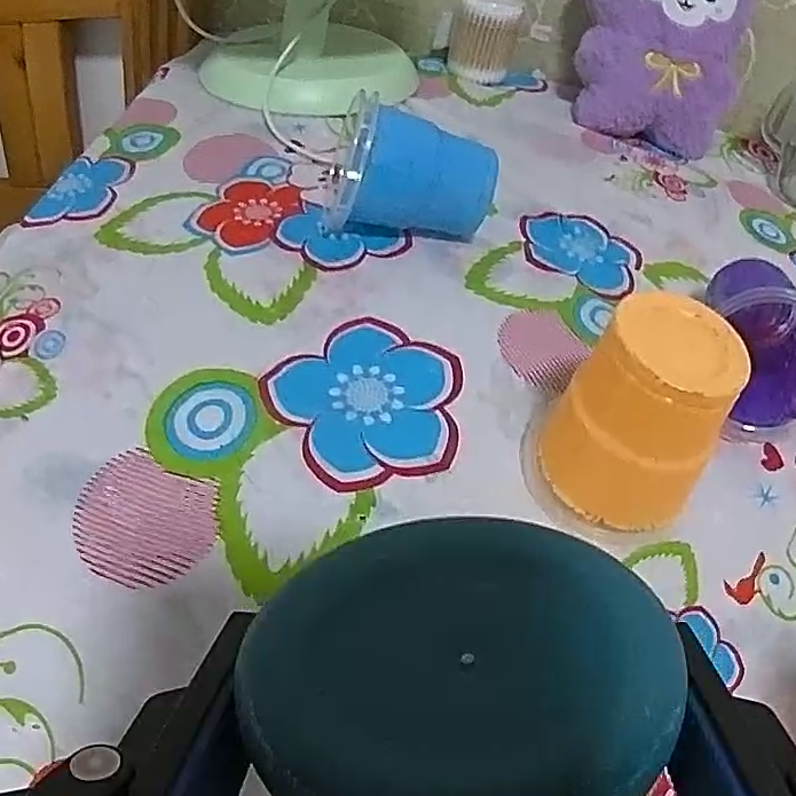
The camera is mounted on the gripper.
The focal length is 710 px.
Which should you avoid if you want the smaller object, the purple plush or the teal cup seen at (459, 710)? the purple plush
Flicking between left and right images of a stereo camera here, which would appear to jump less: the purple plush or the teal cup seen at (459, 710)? the purple plush
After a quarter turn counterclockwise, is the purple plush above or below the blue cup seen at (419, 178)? above
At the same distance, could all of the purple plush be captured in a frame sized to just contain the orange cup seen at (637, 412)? no
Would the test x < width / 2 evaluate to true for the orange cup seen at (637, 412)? no
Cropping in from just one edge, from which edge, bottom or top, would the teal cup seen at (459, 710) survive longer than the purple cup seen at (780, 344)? top
